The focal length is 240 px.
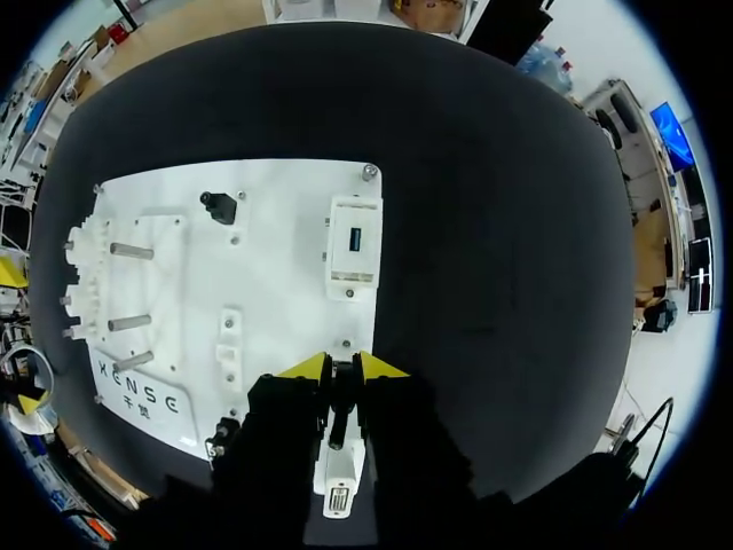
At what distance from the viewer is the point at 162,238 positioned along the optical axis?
0.457ft

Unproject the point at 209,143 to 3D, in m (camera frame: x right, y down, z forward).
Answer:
(-0.118, -0.101, 0.152)

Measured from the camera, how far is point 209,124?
153mm

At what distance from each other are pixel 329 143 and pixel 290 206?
0.056 metres

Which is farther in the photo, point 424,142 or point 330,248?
point 424,142

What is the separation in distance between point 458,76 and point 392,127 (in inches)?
4.61

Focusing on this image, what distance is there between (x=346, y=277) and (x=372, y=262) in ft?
0.053

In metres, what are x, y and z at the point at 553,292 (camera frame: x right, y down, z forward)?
(0.179, 0.022, 0.162)

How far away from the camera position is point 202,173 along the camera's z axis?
0.147 meters

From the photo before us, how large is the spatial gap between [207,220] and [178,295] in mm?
58

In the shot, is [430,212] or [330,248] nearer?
[330,248]

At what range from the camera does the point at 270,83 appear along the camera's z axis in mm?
158

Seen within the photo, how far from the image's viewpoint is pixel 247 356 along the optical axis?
142 mm

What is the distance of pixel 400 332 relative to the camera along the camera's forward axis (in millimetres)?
153

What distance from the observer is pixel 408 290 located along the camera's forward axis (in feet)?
0.510

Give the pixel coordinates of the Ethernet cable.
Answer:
[340,464]

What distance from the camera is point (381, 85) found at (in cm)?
16.4
